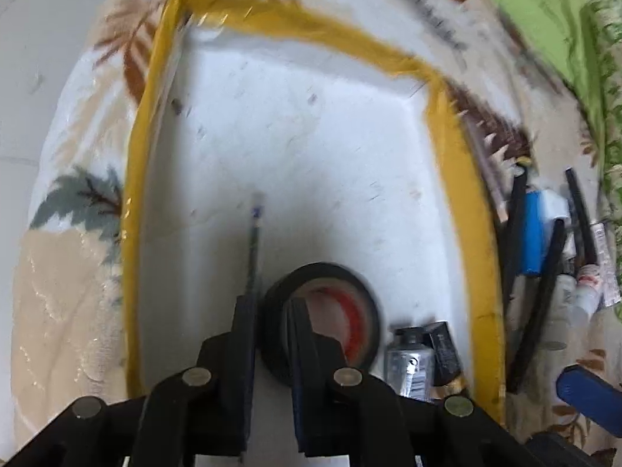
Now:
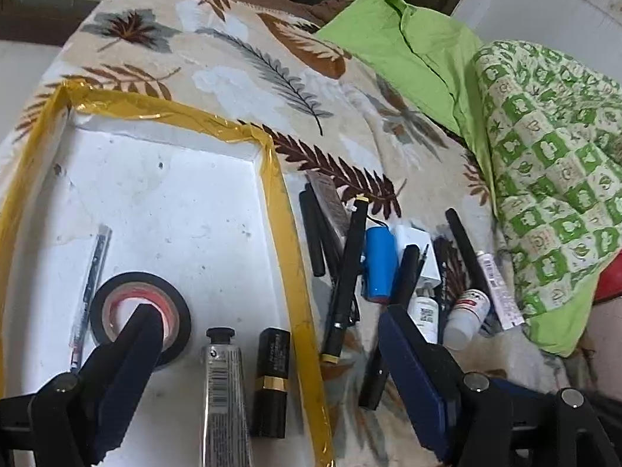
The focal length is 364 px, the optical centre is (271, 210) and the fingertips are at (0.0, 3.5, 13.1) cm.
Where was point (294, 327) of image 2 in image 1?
[474, 318]
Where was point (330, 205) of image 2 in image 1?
[489, 161]
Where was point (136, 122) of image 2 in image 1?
[281, 41]
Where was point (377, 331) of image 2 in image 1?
[522, 309]
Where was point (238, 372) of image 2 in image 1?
[433, 380]
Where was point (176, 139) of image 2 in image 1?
[329, 65]
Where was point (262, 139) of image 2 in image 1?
[432, 77]
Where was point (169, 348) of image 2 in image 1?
[362, 354]
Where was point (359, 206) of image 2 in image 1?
[523, 171]
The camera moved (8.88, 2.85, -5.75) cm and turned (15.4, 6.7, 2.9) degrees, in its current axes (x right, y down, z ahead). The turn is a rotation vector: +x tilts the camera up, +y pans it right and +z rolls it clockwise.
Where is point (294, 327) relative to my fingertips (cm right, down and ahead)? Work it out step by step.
Match in image 1: (474, 318)
Lens distortion: too large to triangulate
Estimated depth ≈ 23.3 cm
Right of the camera ≈ 1.5 cm
Down from the camera ≈ 7.8 cm
From the fingertips = (right, down, depth) - fingertips = (1.5, 7.8, 23.3) - (0.0, 3.5, 13.1) = (1.5, 4.3, 10.2) cm
Would the fingertips close on that exact spot? no
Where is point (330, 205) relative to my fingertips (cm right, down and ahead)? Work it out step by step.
Match in image 1: (489, 161)
Lens distortion: too large to triangulate
Estimated depth ≈ 33.2 cm
Right of the camera = (x - centre x) * depth / focal length = (330 - 271) * 33.2 / 364 = 5.4 cm
Down from the camera = (y - centre y) * depth / focal length = (205 - 210) * 33.2 / 364 = -0.5 cm
From the fingertips = (right, down, depth) - fingertips = (5.4, -0.5, 33.2) - (0.0, 3.5, 13.1) = (5.4, -4.0, 20.1) cm
Would the fingertips close on that exact spot? no
